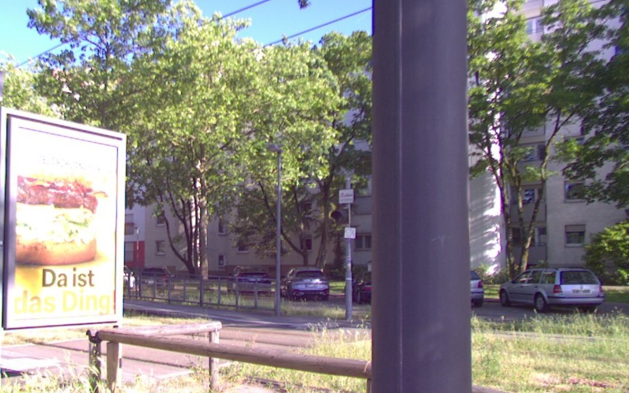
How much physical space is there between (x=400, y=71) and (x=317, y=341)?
971cm

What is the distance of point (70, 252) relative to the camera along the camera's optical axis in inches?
215

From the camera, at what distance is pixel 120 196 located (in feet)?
19.9

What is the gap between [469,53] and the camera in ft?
6.97

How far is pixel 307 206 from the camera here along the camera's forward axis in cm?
4748

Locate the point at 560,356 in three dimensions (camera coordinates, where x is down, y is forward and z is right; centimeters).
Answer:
(236, 962, 360)

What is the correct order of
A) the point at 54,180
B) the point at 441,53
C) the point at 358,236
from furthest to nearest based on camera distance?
the point at 358,236 > the point at 54,180 > the point at 441,53

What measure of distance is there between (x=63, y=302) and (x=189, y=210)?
4011cm

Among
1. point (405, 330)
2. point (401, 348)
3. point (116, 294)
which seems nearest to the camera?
point (116, 294)

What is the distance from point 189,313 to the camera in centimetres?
1640

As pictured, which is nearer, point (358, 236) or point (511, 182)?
point (511, 182)

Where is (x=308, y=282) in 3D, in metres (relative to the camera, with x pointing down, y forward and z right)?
(3.62, 26.08, -0.29)

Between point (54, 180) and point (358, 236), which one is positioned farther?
point (358, 236)

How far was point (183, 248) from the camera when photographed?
49970 millimetres

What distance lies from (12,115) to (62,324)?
1.96m

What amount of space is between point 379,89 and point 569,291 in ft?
66.3

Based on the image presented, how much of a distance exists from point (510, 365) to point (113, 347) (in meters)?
6.06

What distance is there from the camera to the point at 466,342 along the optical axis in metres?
11.1

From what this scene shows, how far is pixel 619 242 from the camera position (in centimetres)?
3599

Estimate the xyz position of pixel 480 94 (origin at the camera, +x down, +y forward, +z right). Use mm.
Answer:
(-321, 2160, 532)

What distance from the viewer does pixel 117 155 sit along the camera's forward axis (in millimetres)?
6041

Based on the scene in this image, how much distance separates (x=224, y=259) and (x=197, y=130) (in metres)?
27.8

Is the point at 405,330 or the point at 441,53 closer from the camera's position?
the point at 441,53
